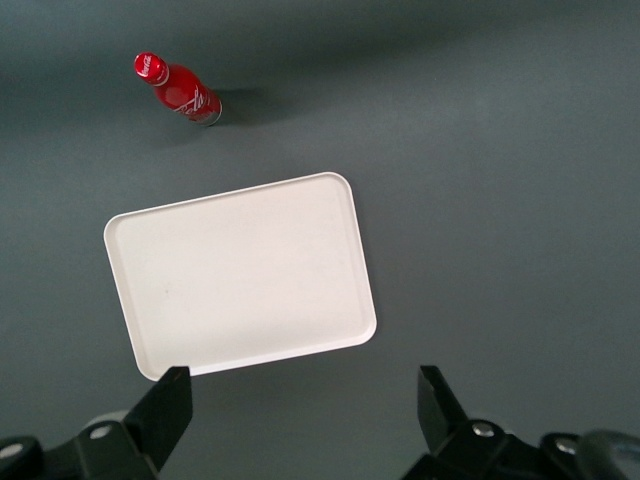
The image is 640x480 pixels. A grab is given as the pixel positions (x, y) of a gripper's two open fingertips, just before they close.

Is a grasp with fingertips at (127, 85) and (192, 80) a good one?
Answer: Yes

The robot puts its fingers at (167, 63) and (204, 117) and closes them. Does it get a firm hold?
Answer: No

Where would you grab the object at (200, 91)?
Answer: [[154, 102], [182, 64]]

